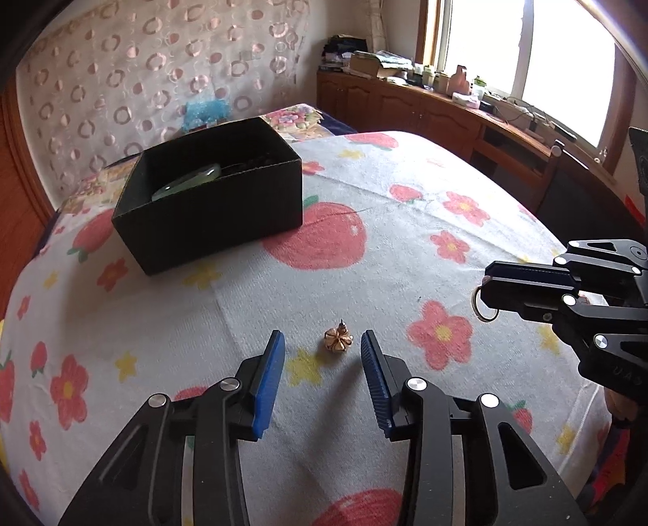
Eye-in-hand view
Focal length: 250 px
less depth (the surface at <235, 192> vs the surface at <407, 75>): The surface at <235, 192>.
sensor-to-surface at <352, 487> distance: 8.3 cm.
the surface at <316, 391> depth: 11.4 cm.
